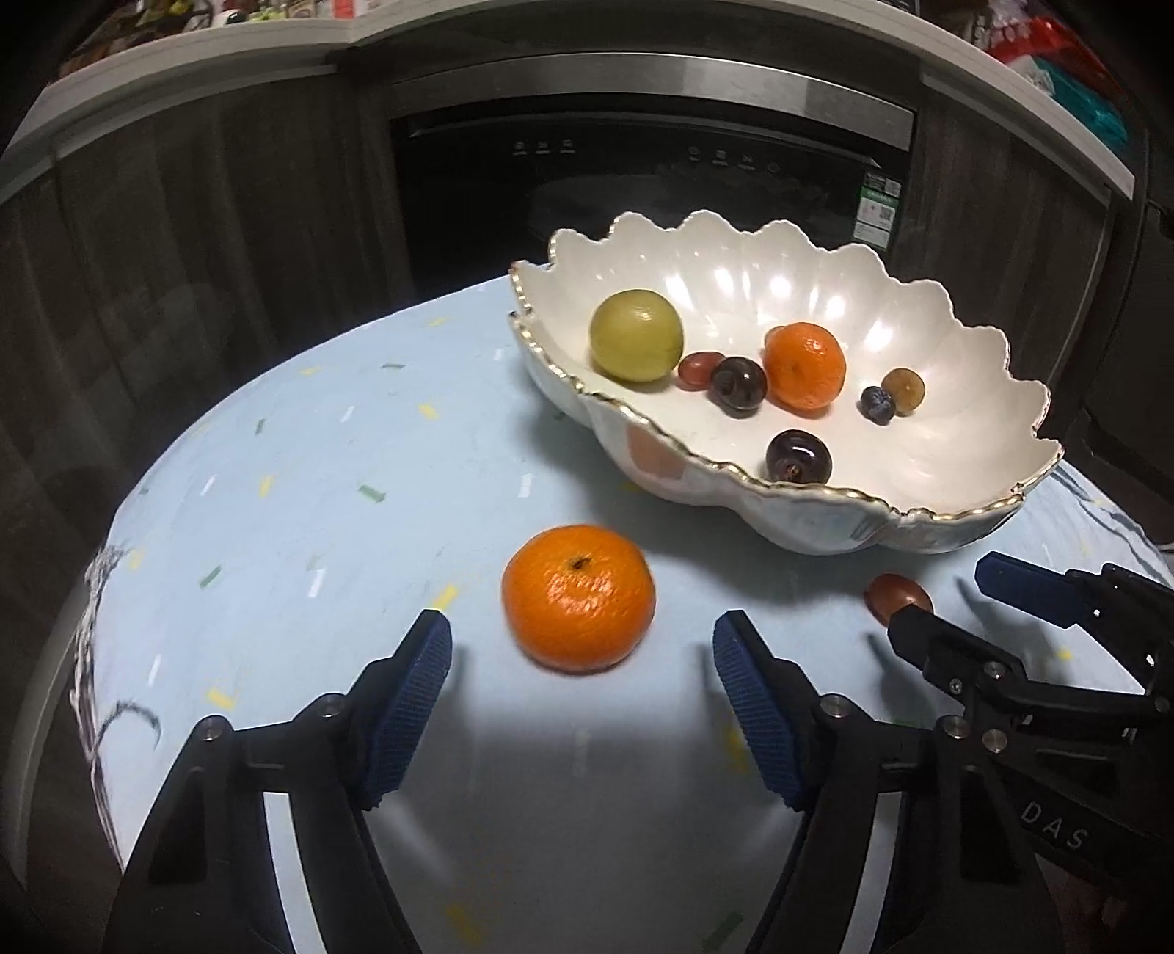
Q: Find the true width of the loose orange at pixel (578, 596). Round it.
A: The real width of the loose orange at pixel (578, 596) is roughly 5 centimetres.
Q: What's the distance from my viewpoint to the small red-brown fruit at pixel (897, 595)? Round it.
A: The small red-brown fruit at pixel (897, 595) lies at roughly 13 centimetres from the camera.
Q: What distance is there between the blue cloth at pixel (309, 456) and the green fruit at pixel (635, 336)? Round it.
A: The blue cloth at pixel (309, 456) and the green fruit at pixel (635, 336) sit about 18 centimetres from each other.
